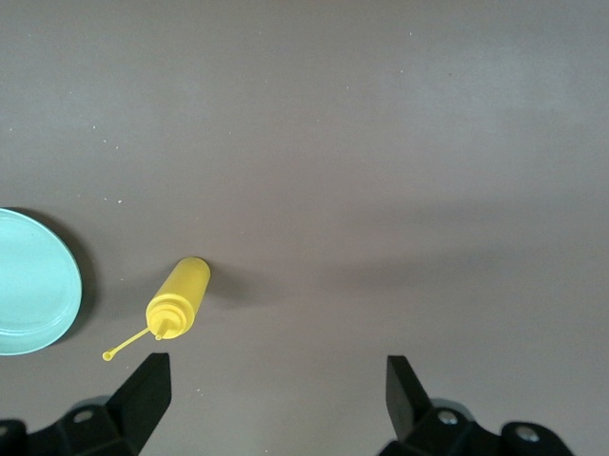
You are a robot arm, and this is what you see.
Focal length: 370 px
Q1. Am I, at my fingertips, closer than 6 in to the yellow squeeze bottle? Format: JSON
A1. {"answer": false}

